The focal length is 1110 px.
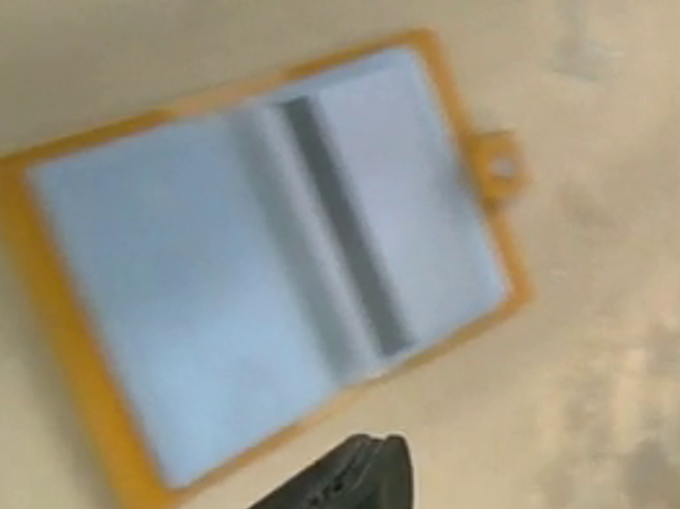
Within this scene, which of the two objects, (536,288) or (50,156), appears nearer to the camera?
(50,156)

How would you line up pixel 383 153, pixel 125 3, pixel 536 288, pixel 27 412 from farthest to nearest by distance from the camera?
pixel 536 288, pixel 383 153, pixel 125 3, pixel 27 412

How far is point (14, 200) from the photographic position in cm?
32.3

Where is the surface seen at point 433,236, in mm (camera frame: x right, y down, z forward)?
(32, -6, 379)

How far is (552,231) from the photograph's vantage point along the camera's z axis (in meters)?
0.418

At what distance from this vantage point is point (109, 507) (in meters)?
0.329

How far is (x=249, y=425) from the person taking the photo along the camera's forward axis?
340mm

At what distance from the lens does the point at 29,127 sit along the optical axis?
0.329m

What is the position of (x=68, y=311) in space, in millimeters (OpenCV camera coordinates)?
(-69, 15, 325)

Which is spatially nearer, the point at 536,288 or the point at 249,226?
the point at 249,226

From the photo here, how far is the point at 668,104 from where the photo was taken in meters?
0.456

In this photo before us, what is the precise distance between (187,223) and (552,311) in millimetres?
146

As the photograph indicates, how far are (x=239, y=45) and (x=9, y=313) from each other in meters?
0.104

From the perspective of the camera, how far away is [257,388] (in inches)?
13.46

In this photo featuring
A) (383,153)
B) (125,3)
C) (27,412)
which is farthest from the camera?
(383,153)

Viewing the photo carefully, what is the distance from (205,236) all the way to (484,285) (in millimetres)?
103

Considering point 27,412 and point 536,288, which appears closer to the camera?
point 27,412

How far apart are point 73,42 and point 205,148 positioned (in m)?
0.044

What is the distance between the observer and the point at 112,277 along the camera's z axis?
32.4cm

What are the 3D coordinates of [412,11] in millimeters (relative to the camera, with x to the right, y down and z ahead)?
(26, -84, 394)

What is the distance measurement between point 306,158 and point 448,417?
102 millimetres

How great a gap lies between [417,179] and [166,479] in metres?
0.123

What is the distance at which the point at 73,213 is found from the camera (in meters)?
0.322
